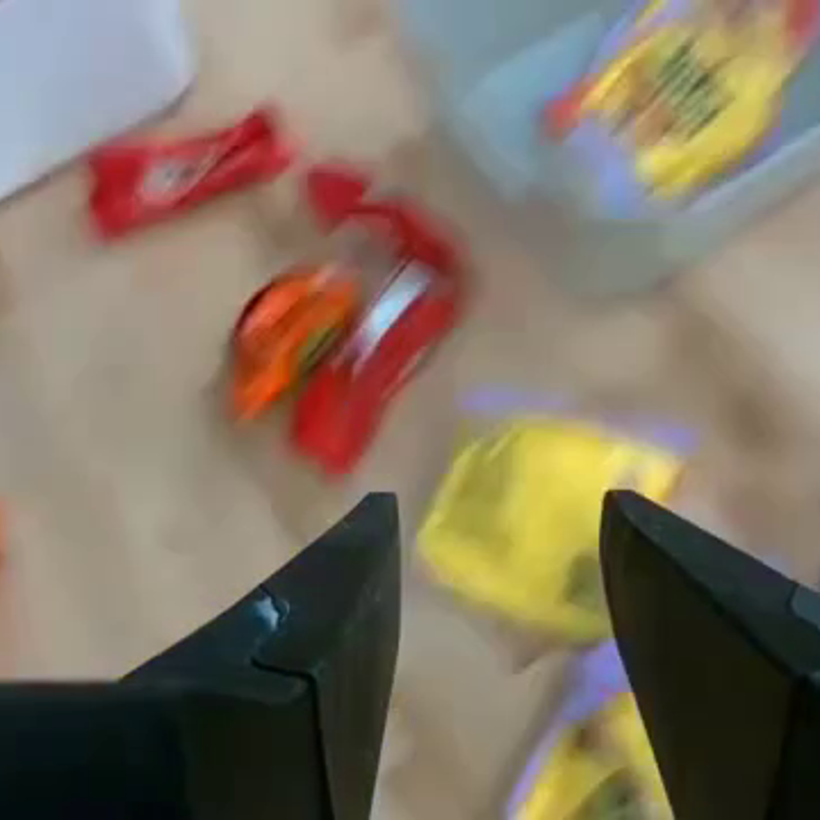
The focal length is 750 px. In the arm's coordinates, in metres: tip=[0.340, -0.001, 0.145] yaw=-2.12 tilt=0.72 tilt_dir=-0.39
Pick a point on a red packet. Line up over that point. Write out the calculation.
Red packet: at (158, 178)
Going straight down, the gripper lands at: (545, 611)
Error right in the picture ≈ -0.152 m
Error up in the picture ≈ 0.173 m
Picture right, in the arm's axes = (cos(yaw), sin(yaw)) = (cos(-2.12), sin(-2.12)) = (-0.522, -0.853)
Picture up, in the arm's axes = (-sin(yaw), cos(yaw)) = (0.853, -0.522)
Move = error right * picture right + error up * picture up = -0.152 * (-0.522, -0.853) + 0.173 * (0.853, -0.522) = (0.227, 0.039) m
Goal = tip + move = (0.340, -0.001) + (0.227, 0.039) = (0.567, 0.038) m
Distance to move = sqrt(0.227^2 + 0.039^2) = 0.230 m
Lined up already (within 0.02 m)? 0.230 >= 0.02, so no
